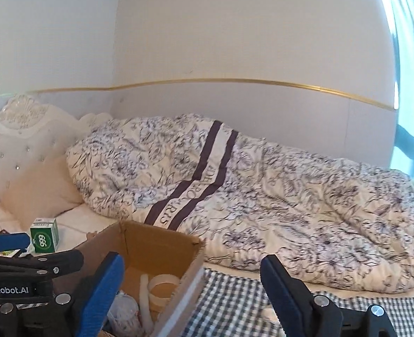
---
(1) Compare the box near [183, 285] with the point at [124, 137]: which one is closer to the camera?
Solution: the box near [183, 285]
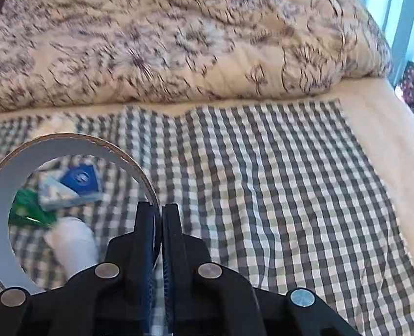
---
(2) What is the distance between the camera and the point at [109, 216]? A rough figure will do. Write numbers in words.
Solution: three hundred fifteen millimetres
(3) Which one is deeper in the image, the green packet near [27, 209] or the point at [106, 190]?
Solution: the point at [106, 190]
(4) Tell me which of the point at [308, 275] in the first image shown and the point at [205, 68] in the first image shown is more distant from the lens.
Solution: the point at [205, 68] in the first image shown
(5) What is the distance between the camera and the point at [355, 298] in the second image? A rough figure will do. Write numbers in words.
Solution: two hundred fifty-three millimetres
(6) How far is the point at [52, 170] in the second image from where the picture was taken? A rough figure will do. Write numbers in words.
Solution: three hundred thirty-one millimetres
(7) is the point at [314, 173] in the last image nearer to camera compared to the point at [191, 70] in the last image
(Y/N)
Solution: Y
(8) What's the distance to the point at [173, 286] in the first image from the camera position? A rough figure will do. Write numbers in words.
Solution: four hundred twenty-three millimetres
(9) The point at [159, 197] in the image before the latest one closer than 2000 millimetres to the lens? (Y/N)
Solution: Y
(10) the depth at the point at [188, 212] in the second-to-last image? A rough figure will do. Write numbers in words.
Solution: six hundred sixty-eight millimetres
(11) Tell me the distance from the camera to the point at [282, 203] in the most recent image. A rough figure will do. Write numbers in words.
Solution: three hundred thirty-seven millimetres
